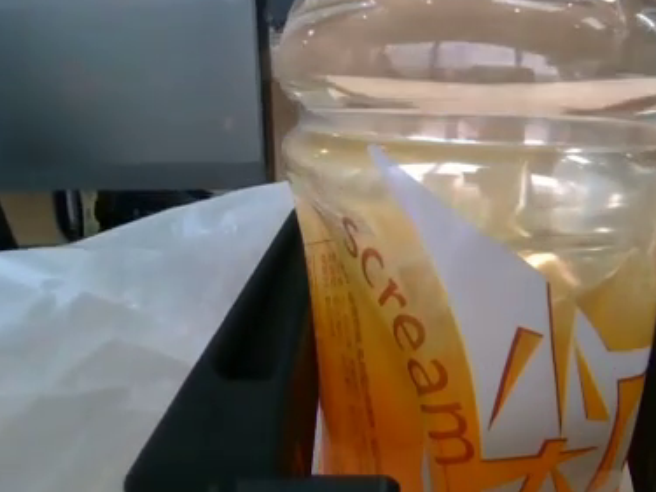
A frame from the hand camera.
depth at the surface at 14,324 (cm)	12
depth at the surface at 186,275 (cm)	13
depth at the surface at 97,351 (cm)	13
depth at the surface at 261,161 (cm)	31
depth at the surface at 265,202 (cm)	14
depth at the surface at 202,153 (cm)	32
